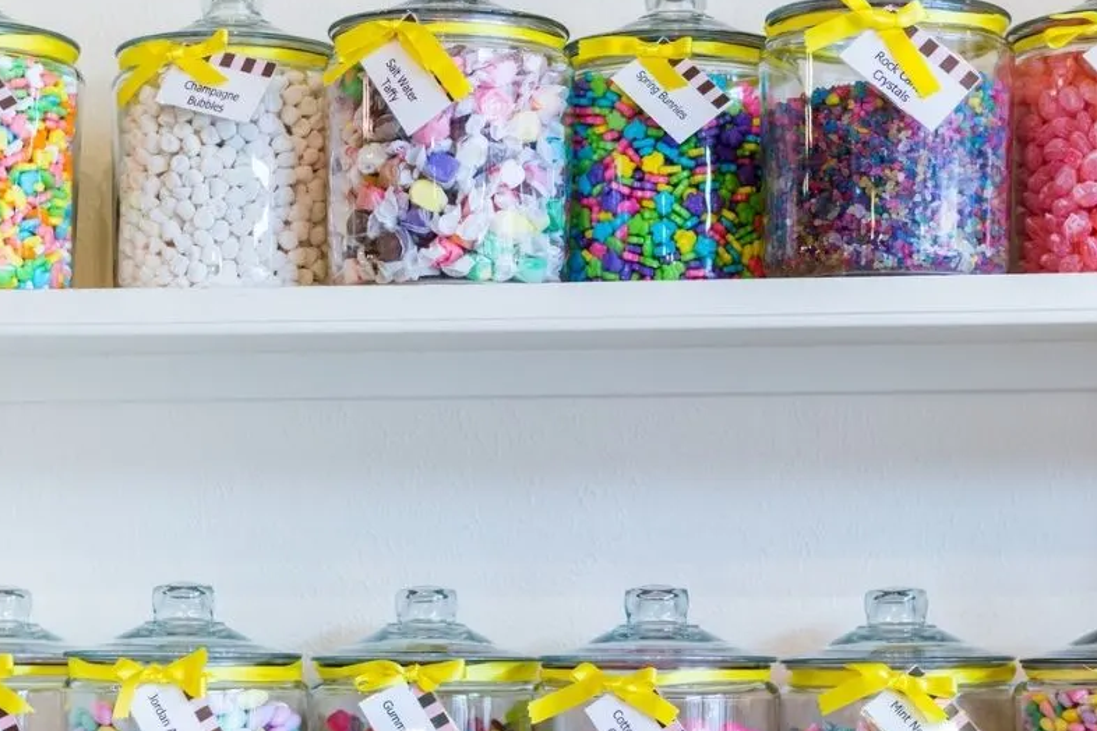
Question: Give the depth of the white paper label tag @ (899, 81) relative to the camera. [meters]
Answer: 1.94 m

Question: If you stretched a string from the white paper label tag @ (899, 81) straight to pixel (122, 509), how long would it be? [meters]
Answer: 0.73 m

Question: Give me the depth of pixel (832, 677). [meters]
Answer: 1.99 m

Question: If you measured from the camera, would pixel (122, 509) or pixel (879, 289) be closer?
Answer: Pixel (879, 289)

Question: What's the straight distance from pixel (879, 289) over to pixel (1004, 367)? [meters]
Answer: 0.26 m

